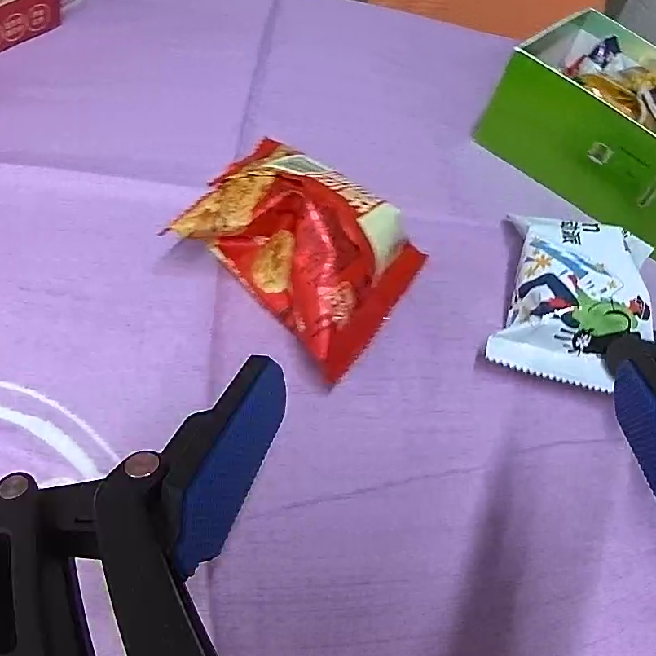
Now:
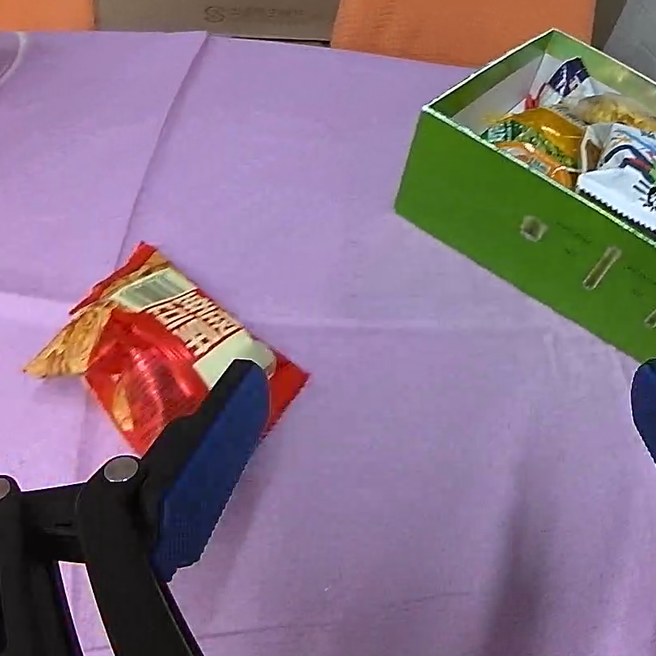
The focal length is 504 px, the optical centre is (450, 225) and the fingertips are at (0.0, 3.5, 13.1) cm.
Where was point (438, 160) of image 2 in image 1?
[528, 90]
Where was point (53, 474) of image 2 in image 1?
[181, 342]
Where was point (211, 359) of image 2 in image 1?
[372, 218]
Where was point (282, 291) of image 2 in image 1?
[392, 190]
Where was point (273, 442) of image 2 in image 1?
[401, 309]
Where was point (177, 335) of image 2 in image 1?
[340, 195]
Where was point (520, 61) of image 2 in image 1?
[560, 34]
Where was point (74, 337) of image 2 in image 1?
[230, 197]
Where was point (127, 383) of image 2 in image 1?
[279, 242]
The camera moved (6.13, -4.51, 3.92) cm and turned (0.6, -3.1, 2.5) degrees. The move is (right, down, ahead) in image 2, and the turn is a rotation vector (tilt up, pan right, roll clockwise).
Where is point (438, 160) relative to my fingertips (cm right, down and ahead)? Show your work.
Same point in image 1: (528, 90)
Lens distortion: small
Corrected for the turn = (528, 90) rotated by (-0.6, 3.1, -2.5) degrees = (550, 90)
Disparity in x = 550 − 438 = 112 px
Pixels from centre = 550 − 450 = 100 px
Depth = (focal length × move right − pixels from centre × move ahead) ÷ disparity = (504 × 6.13 − 100 × 3.92) ÷ 112 = (3089.52 − 392) ÷ 112 = 2697.52 ÷ 112 = 24.1 cm
Right of the camera = (x − centre x) × depth ÷ focal length = (438 − 450) × 24.1 ÷ 504 = -0.6 cm
Down from the camera = (y − centre y) × depth ÷ focal length = (160 − 225) × 24.1 ÷ 504 = -3.1 cm
Offset = (right, down, depth) − fingertips = (-0.6, -3.1, 24.1) − (0.0, 3.5, 13.1) = (-0.6, -6.6, 11.0) cm
If I closed now, would that point be between the fingertips? no
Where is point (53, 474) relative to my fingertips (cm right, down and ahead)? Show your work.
Same point in image 1: (181, 342)
Lens distortion: too large to triangulate
Estimated depth ≈ 12.5 cm
Right of the camera ≈ -14.7 cm
Down from the camera ≈ 9.2 cm
Offset = (right, down, depth) − fingertips = (-14.7, 9.2, 12.5) − (0.0, 3.5, 13.1) = (-14.7, 5.7, -0.6) cm
If I closed now, would that point be between the fingertips? no
